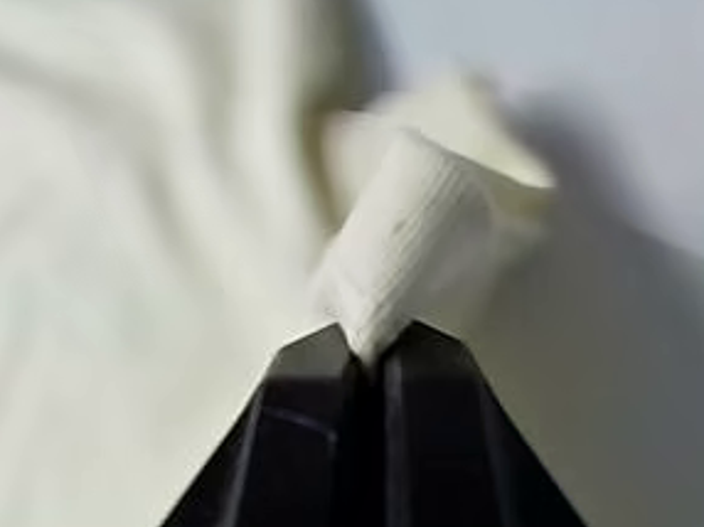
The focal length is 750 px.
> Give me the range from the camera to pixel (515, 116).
It's about 15.6 centimeters away.
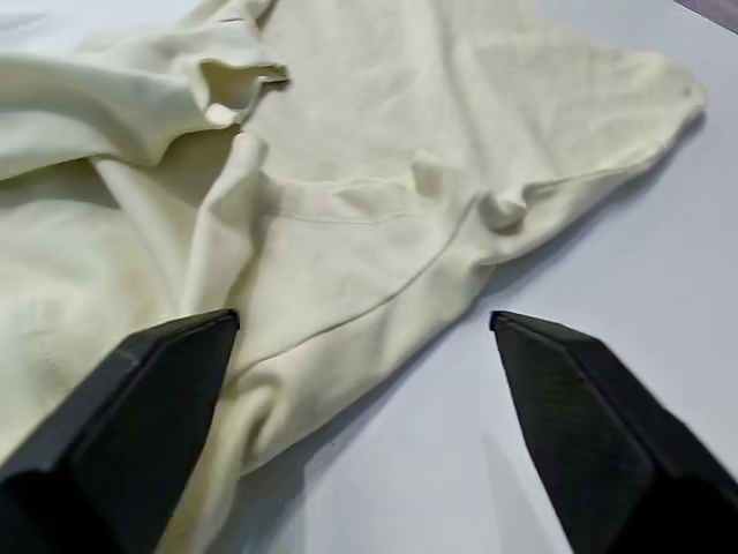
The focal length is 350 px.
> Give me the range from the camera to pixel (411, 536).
It's about 11.6 centimeters away.
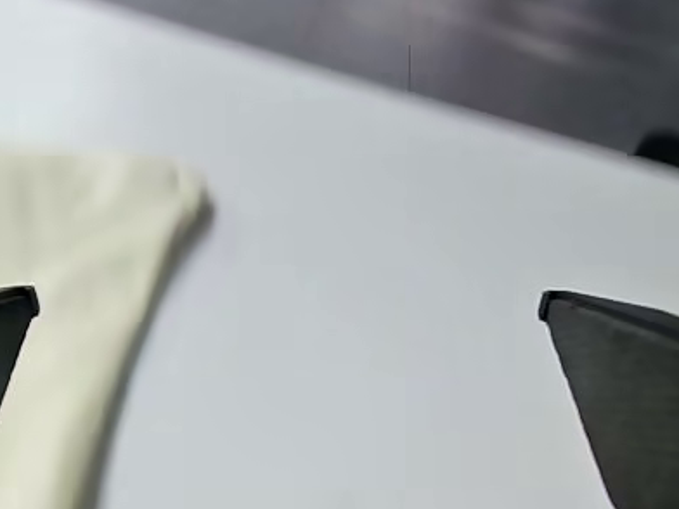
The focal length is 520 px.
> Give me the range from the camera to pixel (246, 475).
It's about 17.9 centimeters away.
